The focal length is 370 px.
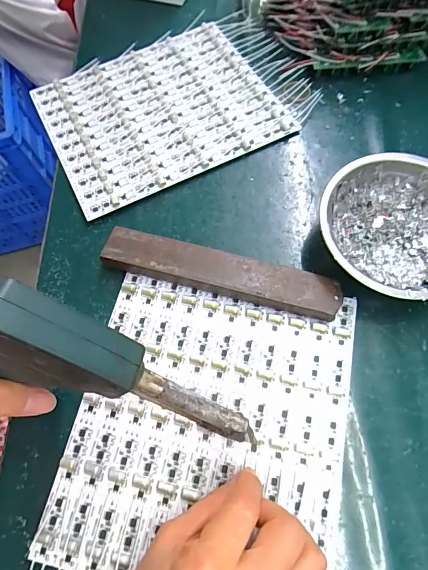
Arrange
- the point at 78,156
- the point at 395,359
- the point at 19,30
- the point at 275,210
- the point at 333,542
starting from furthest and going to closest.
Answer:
the point at 19,30 → the point at 78,156 → the point at 275,210 → the point at 395,359 → the point at 333,542

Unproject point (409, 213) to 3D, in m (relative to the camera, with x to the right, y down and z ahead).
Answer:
(0.170, -0.062, 0.323)

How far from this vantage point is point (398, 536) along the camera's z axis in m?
0.25

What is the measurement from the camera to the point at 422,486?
0.841 ft

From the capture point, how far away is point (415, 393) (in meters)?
0.28

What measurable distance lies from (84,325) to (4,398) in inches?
2.69

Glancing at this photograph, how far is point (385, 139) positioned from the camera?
0.36 m

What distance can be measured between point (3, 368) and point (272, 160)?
0.954ft

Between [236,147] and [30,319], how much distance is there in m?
0.27

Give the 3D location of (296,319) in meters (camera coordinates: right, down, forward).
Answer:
(0.068, 0.028, 0.302)

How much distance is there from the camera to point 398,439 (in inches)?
10.57

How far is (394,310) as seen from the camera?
304 mm

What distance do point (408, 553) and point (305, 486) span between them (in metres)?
0.07

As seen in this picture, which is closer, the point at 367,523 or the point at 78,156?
the point at 367,523

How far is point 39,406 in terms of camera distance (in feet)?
0.71

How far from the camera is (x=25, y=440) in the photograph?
0.923 feet

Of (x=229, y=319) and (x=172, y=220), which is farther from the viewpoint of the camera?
(x=172, y=220)

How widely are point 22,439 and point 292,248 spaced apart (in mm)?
267

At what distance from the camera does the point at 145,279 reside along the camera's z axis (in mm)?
323

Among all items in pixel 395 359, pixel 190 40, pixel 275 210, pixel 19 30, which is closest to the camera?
pixel 395 359

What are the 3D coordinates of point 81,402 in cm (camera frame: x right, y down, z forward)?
(-10.2, 9.1, 28.5)

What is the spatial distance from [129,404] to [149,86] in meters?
0.34

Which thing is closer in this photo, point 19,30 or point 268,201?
point 268,201
